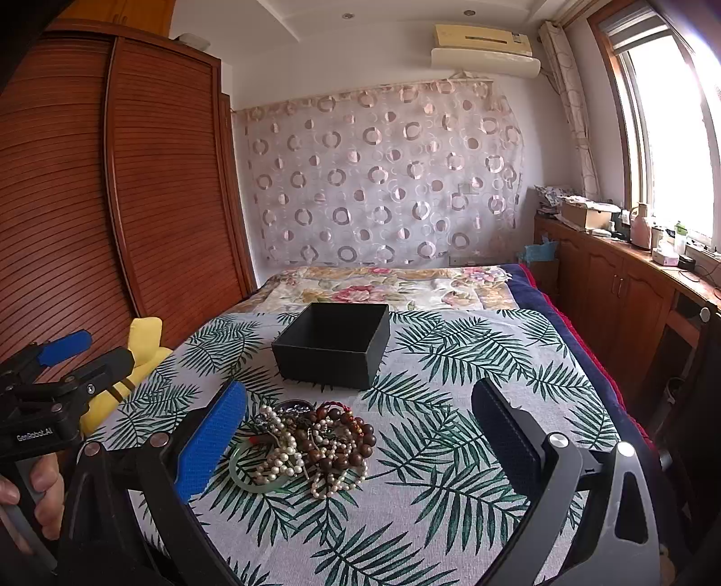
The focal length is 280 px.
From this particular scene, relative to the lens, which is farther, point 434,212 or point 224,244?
point 434,212

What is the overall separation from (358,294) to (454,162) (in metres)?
1.346

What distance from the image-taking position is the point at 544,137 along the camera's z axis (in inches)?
61.41

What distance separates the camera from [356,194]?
6.780 ft

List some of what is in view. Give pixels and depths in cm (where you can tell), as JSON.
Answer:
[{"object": "black box", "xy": [334, 345]}, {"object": "leafy cloth", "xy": [451, 388], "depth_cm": 30.8}]

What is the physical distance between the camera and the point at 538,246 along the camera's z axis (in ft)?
5.126

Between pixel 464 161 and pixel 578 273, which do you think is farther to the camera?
pixel 464 161

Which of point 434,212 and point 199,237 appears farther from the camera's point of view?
point 434,212

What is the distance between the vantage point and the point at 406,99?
167.6 centimetres

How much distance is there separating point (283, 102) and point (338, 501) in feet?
8.303

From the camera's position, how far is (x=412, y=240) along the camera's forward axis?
7.050ft

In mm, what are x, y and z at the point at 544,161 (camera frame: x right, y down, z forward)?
(1489, -1146, 1647)

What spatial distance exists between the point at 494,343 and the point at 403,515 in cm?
28.1

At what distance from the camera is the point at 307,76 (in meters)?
1.701

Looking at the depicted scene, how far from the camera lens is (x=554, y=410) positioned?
0.780 feet

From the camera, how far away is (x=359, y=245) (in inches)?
88.12

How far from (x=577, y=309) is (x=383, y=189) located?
1.635m

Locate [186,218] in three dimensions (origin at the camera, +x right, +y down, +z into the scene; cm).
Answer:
(-76.1, -37.8, 101.1)
